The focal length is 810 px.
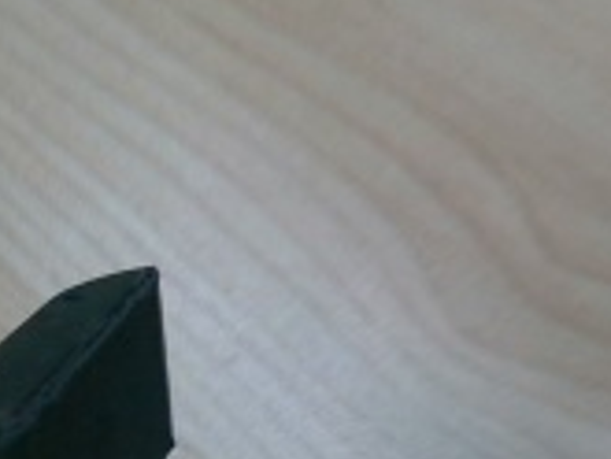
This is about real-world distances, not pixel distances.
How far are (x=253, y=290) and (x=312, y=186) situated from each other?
2.7 centimetres

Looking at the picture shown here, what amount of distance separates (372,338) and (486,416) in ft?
0.084

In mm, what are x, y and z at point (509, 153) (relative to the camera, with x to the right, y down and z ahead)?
(45, -17, 172)

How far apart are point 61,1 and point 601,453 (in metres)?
0.165

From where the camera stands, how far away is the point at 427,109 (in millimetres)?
181

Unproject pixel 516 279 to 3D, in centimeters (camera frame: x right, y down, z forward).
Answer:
(4.2, 1.0, 15.4)

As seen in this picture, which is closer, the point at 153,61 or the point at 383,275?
the point at 383,275

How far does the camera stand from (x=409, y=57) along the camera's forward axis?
7.52 inches

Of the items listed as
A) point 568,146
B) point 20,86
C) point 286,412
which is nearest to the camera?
point 286,412

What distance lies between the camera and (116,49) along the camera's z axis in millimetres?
199

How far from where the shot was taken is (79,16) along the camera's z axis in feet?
0.678

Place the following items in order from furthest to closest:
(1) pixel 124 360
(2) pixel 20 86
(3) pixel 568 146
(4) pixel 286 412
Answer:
(2) pixel 20 86, (3) pixel 568 146, (4) pixel 286 412, (1) pixel 124 360

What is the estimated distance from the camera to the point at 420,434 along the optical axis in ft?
0.455

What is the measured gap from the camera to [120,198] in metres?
0.174

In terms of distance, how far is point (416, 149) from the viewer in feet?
0.574

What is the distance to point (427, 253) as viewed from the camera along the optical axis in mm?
160

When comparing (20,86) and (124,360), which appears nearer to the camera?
(124,360)

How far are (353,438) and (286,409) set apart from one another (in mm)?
13

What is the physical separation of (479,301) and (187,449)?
0.060 meters

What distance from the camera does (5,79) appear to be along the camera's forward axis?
0.641ft

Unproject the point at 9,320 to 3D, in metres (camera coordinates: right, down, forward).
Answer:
(-0.055, 0.017, 0.159)

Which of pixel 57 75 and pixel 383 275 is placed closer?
pixel 383 275

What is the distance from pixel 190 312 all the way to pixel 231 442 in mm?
28
